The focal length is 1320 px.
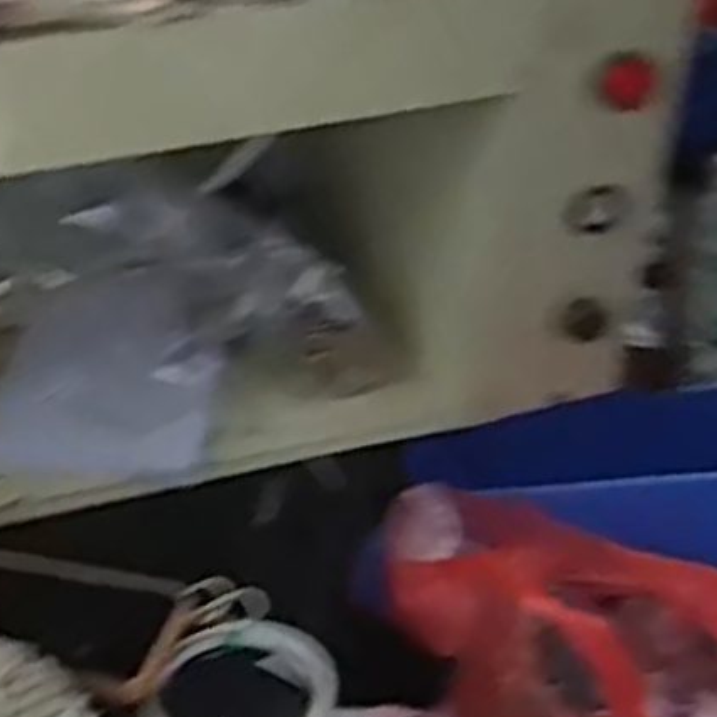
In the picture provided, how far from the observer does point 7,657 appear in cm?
54.4

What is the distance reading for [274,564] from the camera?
741 millimetres

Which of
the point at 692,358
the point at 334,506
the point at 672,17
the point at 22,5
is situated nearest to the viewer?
the point at 22,5

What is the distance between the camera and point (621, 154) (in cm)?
73.1

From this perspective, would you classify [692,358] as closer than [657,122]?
No

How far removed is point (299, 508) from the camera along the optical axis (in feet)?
2.47

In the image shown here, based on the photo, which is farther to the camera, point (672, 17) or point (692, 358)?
point (692, 358)

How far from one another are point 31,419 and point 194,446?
10.5 cm

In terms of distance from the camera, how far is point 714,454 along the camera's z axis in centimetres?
163.1

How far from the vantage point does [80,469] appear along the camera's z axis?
0.79 metres

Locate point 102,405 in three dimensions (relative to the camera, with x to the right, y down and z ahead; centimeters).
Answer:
(-15.3, 2.8, 78.2)

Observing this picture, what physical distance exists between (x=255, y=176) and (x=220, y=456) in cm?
36.3

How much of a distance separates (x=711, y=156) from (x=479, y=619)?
109.6 centimetres

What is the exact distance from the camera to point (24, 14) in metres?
0.59

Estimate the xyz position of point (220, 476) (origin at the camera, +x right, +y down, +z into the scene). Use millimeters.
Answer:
(-79, 67, 746)

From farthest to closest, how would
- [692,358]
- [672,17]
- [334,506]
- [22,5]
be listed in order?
[692,358] → [334,506] → [672,17] → [22,5]

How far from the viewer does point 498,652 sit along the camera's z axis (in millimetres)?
701

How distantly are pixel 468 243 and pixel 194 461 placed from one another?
0.20 m

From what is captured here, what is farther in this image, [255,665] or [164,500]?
[164,500]

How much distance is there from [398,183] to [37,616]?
0.34 metres

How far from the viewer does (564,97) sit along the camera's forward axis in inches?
28.01

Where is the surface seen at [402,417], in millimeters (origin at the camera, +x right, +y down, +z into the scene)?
(27, 36, 813)

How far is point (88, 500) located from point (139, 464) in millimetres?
53
